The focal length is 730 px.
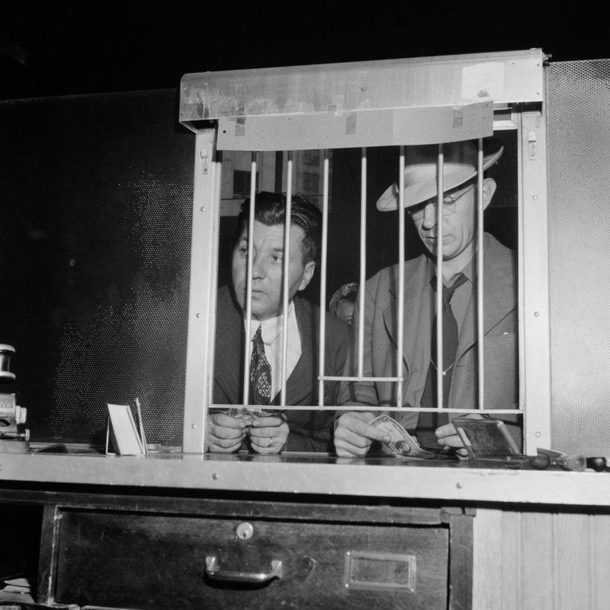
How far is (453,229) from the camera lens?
1.74 meters

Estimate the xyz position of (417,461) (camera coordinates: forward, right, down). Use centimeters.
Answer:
(135, 21, 29)

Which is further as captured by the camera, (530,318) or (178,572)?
(530,318)

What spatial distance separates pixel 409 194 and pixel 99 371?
2.76 feet

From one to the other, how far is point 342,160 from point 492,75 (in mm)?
398

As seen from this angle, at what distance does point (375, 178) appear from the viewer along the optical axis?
67.8 inches

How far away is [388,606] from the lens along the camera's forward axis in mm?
1133

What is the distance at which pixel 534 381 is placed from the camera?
150 centimetres

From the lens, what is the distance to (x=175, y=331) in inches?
66.9

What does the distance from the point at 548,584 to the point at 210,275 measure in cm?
94

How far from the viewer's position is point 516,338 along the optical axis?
5.18 feet

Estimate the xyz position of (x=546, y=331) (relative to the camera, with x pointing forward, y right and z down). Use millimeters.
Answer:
(1512, 500, 55)

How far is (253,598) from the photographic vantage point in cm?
118

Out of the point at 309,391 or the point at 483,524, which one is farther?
the point at 309,391

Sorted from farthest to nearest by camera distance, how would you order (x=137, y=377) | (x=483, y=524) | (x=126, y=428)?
(x=137, y=377), (x=126, y=428), (x=483, y=524)

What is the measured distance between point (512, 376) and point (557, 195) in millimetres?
395

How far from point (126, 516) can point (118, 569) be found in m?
0.09

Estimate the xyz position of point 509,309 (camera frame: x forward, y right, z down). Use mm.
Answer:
(1605, 449, 10)

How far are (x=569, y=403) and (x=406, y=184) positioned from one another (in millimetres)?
619

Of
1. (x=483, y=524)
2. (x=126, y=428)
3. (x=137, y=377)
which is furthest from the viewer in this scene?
(x=137, y=377)

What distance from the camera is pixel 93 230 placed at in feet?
5.87

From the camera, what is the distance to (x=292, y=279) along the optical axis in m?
1.78

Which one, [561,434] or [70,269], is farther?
[70,269]
